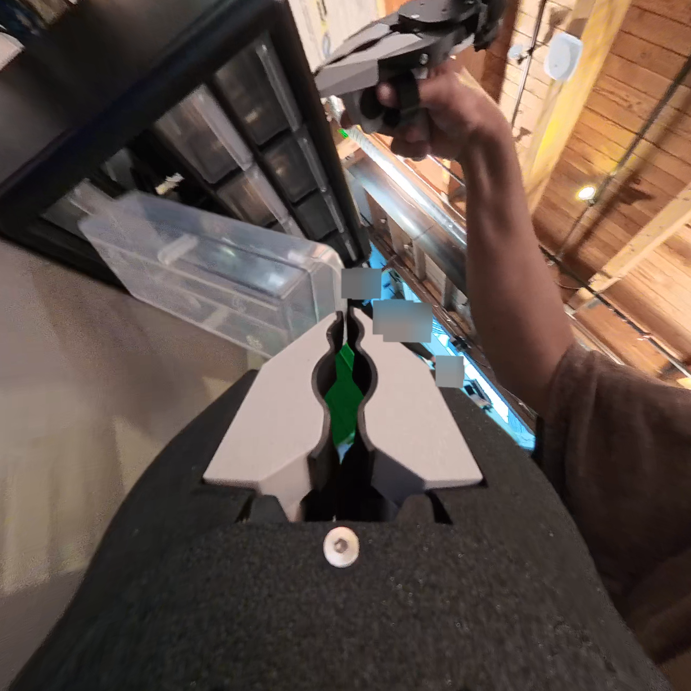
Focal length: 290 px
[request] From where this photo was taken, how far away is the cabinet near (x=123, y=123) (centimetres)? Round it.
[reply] Measured from the camera, the cabinet near (x=123, y=123) is 16 centimetres away.
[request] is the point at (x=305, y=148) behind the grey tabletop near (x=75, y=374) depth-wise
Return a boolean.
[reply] true
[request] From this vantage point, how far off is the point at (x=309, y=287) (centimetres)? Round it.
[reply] Measured from the camera, the point at (x=309, y=287) is 14 centimetres away.
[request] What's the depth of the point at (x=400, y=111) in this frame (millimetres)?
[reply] Seen from the camera, the point at (x=400, y=111) lies at a depth of 260 millimetres.
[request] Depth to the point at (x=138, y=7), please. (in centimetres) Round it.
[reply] Seen from the camera, the point at (x=138, y=7) lies at a depth of 18 centimetres.
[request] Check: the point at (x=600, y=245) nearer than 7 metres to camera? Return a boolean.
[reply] true
